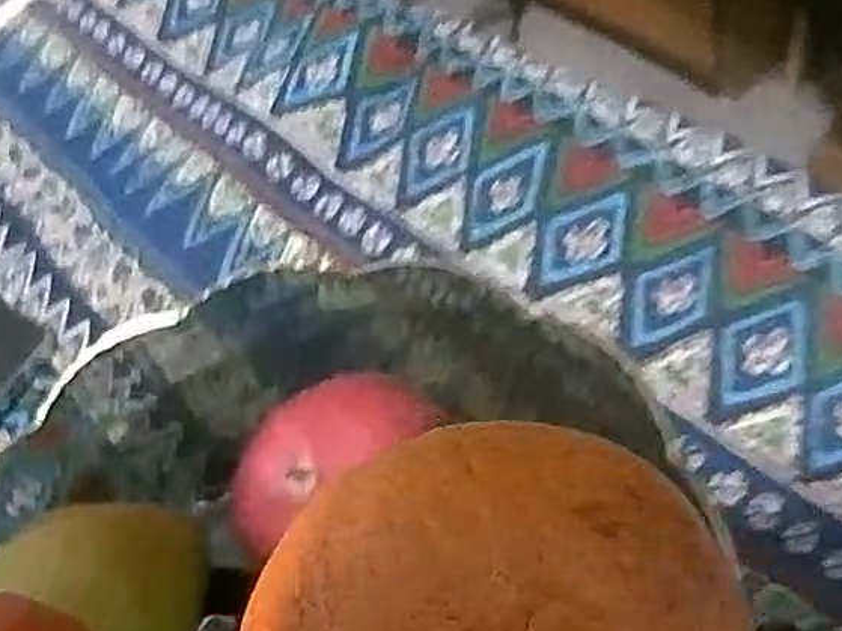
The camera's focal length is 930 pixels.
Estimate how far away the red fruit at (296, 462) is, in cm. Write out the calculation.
Real size ≈ 5.9 cm
Opposite edges: (231, 513), (400, 383)
Apparent size = √((400 − 231)² + (513 − 383)²) = 213 px
Depth = focal length × real size ÷ apparent size = 930 × 5.9 ÷ 213 = 25.8 cm
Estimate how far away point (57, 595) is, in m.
0.23
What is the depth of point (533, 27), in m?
0.90
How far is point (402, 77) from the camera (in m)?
0.36
